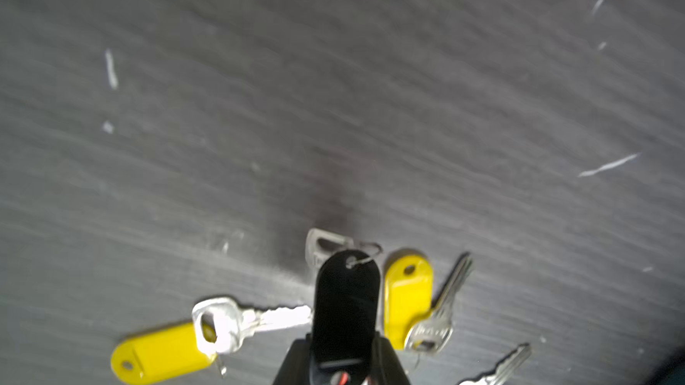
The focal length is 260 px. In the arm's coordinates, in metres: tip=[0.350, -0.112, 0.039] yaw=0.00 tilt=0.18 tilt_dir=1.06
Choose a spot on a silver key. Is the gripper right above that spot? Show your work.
Silver key: at (237, 323)
Where the gripper would land: (333, 355)
Gap right in the image ≈ -0.042 m
Gap up in the image ≈ -0.005 m (as if seen from straight overhead; perspective puts the point's pixel above the landing spot)
Image right, in the arm's axes = (cos(yaw), sin(yaw)) = (cos(0.00), sin(0.00)) = (1.000, 0.000)
Image up, in the arm's axes = (-sin(yaw), cos(yaw)) = (0.000, 1.000)
Move = gap right * image right + gap up * image up = -0.042 * (1.000, 0.000) + (-0.005) * (0.000, 1.000) = (-0.042, -0.005) m
Goal = tip + move = (0.350, -0.112) + (-0.042, -0.005) = (0.308, -0.117) m
Distance to move = sqrt((-0.042)^2 + (-0.005)^2) = 0.042 m
Lined up (within 0.02 m)? 0.042 >= 0.02, so no
